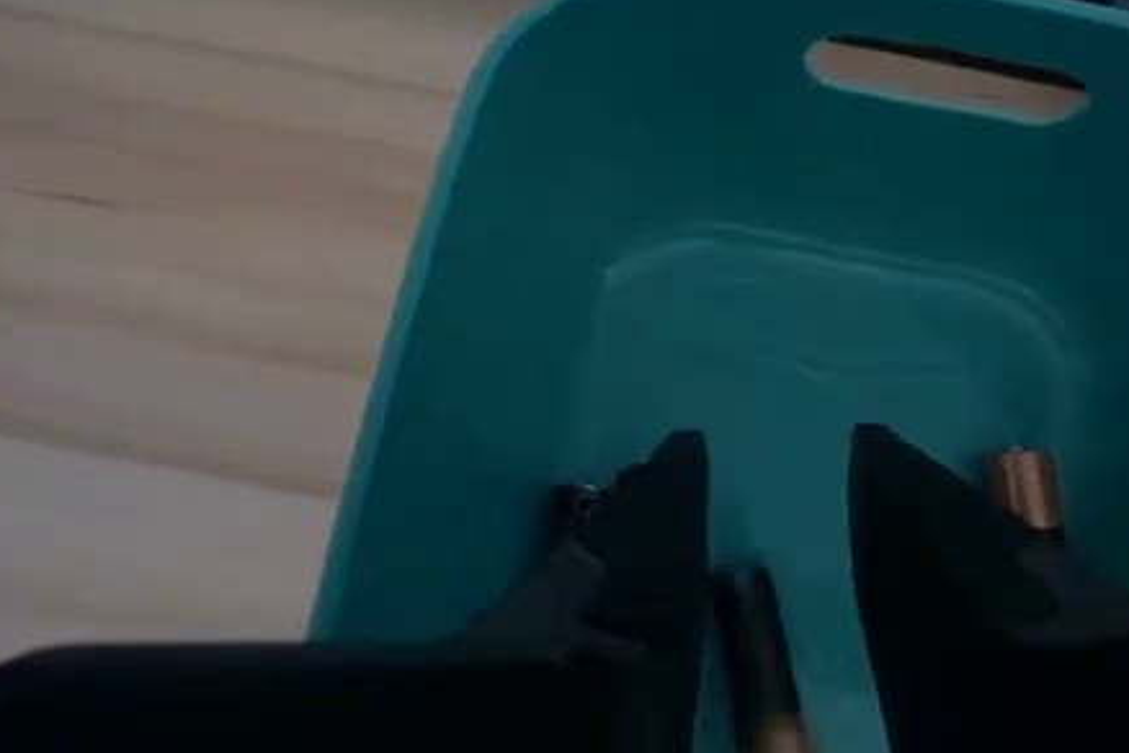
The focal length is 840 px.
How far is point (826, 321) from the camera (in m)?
0.19
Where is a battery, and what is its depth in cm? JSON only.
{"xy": [748, 638], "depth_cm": 16.4}
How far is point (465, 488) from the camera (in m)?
0.13
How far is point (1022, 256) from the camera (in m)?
0.18
